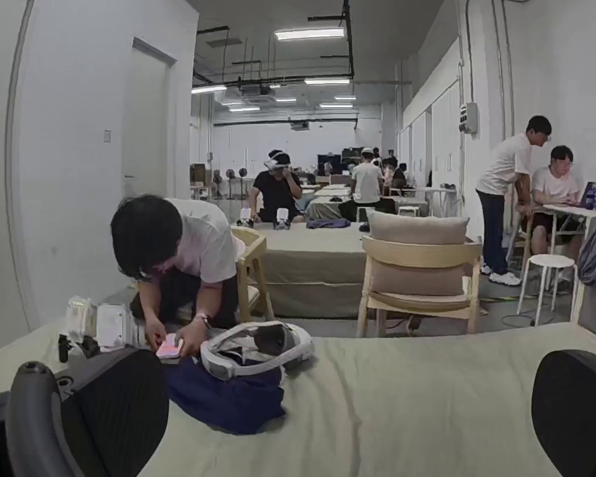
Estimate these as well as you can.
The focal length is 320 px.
Camera distance of the surface at 568,221? I need it in metres. No need to be exact. -> From where the picture was taken, the surface at 568,221 is about 2.0 meters away.
What's farther from the viewpoint: the surface at 468,308 or the surface at 156,255? -> Comparing the surface at 468,308 with the surface at 156,255, the object at greater depth is the surface at 468,308.
Depth reading at the surface at 343,474? I need it in metres. No need to be exact. -> Seen from the camera, the surface at 343,474 lies at a depth of 0.5 meters.
Where along the depth axis is the surface at 509,16, counting from the camera? I need it in metres. No need to be exact. -> The distance from the camera to the surface at 509,16 comes out to 2.6 meters.
Checking: how far is the surface at 466,296 from my camera right now? I need it in metres. No need to be exact. -> The surface at 466,296 appears at a camera distance of 1.3 meters.
what depth is the surface at 543,350 at
I need it in metres. No need to be exact. -> Measured from the camera, the surface at 543,350 is 0.8 meters away.
Measure the surface at 509,16 to the surface at 468,308, straight line. I need it in metres. No need to be exact. -> In the real scene, the surface at 509,16 and the surface at 468,308 are separated by 3.6 meters, point to point.
